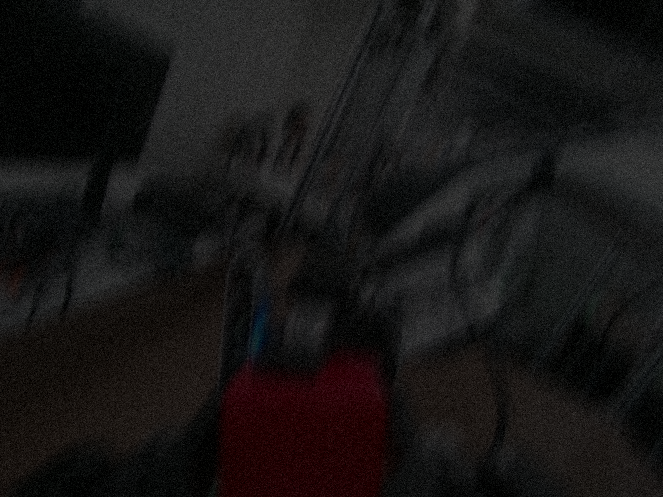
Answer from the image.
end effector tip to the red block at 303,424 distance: 5.7 cm
